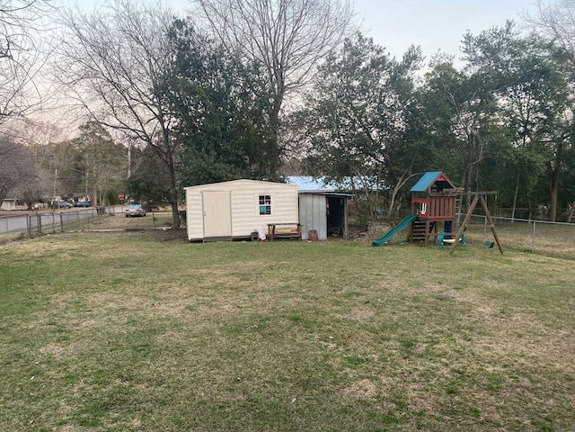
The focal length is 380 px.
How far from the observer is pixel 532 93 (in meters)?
21.4

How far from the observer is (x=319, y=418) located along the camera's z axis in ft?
9.60

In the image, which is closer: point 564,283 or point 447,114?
point 564,283

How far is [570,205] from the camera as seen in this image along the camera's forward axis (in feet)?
87.2

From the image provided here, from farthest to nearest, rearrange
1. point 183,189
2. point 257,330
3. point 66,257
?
1. point 183,189
2. point 66,257
3. point 257,330

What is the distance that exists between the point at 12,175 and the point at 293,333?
12.0 metres

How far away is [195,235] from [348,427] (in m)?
13.3

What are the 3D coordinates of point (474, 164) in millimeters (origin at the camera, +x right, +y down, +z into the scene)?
(10611, -2926, 21469)

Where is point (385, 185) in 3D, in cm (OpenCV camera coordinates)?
(529, -162, 2038)

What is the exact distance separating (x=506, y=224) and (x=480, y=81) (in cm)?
929

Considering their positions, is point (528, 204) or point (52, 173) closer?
point (528, 204)

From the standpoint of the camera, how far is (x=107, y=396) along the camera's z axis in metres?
3.26

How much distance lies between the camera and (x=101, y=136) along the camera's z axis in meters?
25.0

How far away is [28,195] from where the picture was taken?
162 feet

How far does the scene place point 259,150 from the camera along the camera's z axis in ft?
63.9

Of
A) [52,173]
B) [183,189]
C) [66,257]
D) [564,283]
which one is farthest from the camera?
[52,173]

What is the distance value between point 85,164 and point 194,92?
41.0 metres

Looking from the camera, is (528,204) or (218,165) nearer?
(218,165)

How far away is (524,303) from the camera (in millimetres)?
6027

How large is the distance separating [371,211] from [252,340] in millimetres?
15347

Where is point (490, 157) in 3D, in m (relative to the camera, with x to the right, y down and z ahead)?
(11.51, -3.29, 21.53)

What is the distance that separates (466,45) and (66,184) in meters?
70.8

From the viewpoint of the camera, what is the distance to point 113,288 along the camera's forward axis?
725cm
